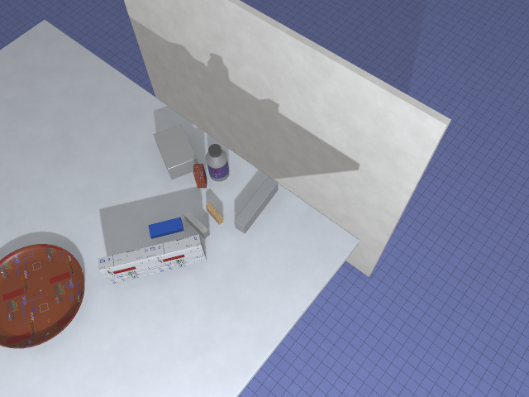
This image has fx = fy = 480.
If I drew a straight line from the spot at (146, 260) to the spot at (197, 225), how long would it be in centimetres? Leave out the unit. 14.9
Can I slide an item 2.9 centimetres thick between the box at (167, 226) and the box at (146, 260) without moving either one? yes
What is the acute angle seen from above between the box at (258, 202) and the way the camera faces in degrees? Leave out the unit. 36
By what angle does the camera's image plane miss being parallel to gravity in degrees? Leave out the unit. 62
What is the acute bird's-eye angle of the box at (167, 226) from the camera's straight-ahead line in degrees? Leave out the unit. 77
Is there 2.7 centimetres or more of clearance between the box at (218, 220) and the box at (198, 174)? yes
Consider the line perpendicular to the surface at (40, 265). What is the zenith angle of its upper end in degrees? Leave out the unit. 0
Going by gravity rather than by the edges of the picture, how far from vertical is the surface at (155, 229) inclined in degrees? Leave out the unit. 90
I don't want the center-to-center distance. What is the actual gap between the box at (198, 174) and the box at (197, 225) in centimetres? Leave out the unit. 7.8
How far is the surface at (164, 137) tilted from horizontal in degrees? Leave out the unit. 0
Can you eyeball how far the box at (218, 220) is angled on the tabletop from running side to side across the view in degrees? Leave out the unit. 51
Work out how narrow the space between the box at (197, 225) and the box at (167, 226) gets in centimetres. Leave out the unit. 0.9
